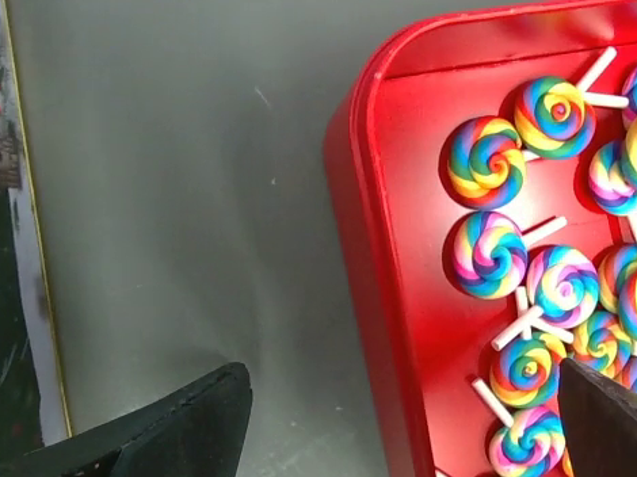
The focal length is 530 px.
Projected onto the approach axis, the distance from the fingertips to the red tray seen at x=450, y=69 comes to 7 cm.
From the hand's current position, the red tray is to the right.
